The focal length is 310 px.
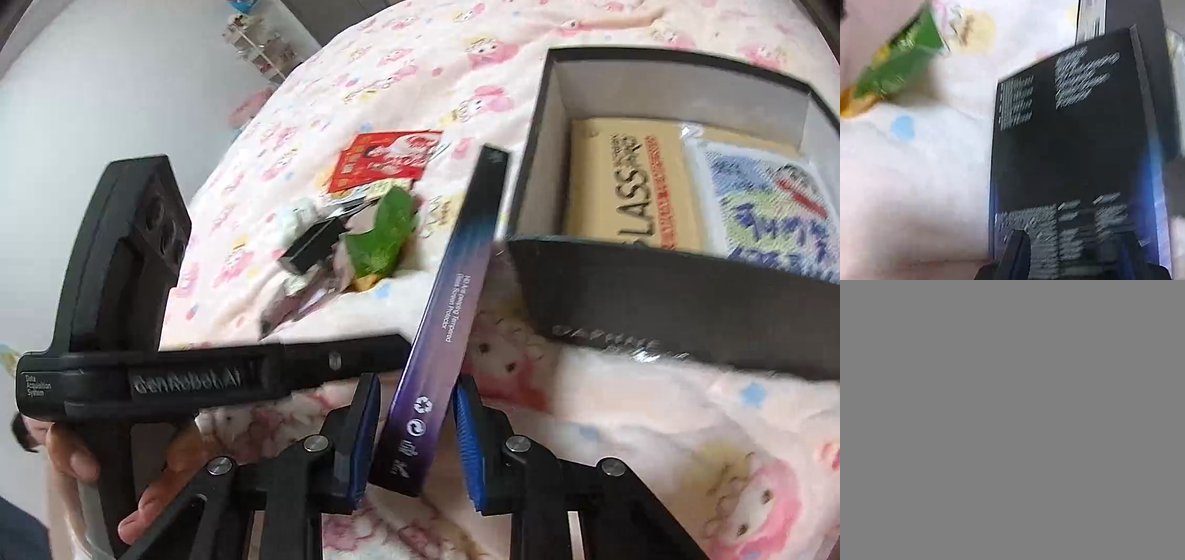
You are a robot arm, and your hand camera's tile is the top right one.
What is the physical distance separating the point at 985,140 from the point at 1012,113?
1.26 inches

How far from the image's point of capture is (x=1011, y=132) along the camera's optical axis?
0.168m

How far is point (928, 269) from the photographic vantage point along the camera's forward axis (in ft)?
0.517

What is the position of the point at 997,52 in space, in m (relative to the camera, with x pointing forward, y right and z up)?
(0.233, -0.013, 0.067)

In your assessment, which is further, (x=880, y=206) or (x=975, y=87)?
(x=975, y=87)

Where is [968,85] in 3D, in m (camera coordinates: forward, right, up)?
(0.215, -0.031, 0.038)

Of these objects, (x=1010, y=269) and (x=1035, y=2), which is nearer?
(x=1010, y=269)

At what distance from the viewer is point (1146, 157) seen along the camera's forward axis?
0.111 metres

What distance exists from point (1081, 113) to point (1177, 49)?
255 millimetres

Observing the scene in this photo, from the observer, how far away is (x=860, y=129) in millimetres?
166

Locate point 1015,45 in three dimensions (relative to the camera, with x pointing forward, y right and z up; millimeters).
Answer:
(244, 1, 77)

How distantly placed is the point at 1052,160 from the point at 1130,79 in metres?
0.051

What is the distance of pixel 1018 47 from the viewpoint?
0.800ft

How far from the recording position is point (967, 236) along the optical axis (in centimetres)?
16.9

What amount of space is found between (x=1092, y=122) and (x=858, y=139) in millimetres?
126

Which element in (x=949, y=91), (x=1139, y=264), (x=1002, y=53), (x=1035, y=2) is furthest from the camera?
(x=1035, y=2)

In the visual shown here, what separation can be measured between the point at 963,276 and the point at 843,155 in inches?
3.76

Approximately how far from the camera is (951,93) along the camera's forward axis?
0.207m

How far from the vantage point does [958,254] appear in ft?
0.543

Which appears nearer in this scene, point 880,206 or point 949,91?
point 880,206

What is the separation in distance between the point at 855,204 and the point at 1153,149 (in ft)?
0.464

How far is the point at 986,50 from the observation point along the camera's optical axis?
0.752ft

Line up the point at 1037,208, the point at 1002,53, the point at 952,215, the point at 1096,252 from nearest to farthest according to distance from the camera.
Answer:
the point at 1096,252 < the point at 1037,208 < the point at 952,215 < the point at 1002,53
